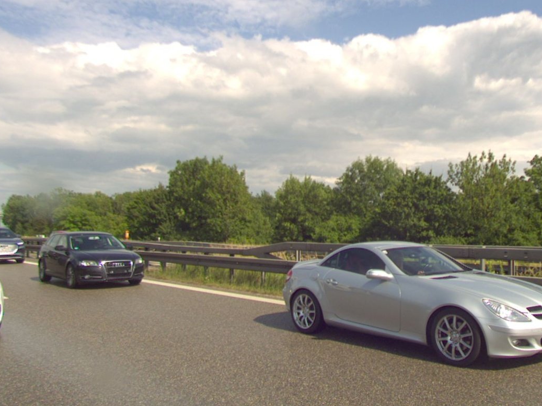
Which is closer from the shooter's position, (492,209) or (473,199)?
(473,199)

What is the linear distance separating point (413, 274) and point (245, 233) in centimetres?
6009

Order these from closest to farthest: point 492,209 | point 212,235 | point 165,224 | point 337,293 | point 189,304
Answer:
point 337,293 < point 189,304 < point 492,209 < point 212,235 < point 165,224

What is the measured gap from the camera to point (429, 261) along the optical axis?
730 cm

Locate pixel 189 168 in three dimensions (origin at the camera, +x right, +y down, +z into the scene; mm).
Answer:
(-11014, -4567, 73770)

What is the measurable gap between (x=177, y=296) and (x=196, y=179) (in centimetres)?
6360

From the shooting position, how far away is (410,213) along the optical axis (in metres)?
37.9

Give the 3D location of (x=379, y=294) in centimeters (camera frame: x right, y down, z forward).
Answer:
(130, 106, 609)

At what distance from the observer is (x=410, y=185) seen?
3965 cm

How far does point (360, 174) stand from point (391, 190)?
10.1m

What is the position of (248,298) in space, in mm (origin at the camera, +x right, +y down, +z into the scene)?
(-469, 1979, 11196)

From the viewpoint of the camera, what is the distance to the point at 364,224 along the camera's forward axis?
4686cm

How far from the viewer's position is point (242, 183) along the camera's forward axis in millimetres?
65779

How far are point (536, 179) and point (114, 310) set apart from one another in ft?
141

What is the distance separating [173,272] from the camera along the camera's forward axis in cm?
1651

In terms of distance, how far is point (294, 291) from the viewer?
24.1ft

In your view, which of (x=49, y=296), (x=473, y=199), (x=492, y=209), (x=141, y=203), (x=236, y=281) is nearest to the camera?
(x=49, y=296)

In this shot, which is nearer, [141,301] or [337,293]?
[337,293]

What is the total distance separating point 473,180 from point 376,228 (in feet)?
30.3

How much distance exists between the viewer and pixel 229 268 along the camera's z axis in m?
13.6

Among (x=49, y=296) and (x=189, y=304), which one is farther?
(x=49, y=296)

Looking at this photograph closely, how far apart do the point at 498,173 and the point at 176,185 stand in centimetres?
4498

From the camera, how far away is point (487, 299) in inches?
216
